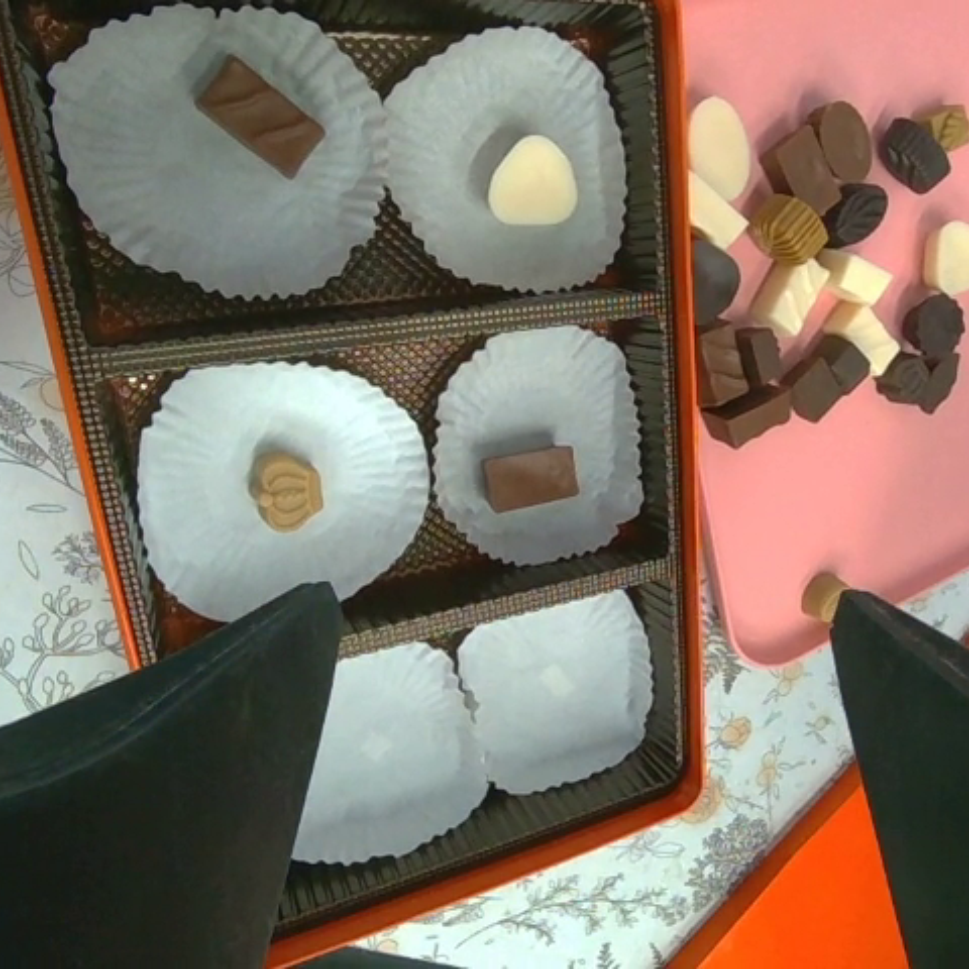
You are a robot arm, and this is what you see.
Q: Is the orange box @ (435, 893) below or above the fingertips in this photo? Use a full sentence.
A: The orange box @ (435, 893) appears below the fingertips in the photo.
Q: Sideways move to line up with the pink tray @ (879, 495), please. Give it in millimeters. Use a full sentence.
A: Centering the tool tip on the pink tray @ (879, 495) calls for a sideways translation of 147 millimeters right.
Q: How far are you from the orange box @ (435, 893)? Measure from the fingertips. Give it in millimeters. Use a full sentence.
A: The separation between the fingertips and the orange box @ (435, 893) measures 232 millimeters.
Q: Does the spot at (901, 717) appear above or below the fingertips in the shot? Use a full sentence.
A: In the shot, the spot at (901, 717) is below the fingertips.
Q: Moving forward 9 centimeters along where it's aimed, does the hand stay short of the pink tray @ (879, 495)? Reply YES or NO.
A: YES
